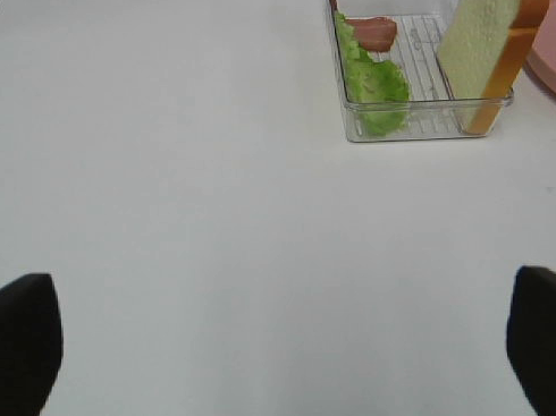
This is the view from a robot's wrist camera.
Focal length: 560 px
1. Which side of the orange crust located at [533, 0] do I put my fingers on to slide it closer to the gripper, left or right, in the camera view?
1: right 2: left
1
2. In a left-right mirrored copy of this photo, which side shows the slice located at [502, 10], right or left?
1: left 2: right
1
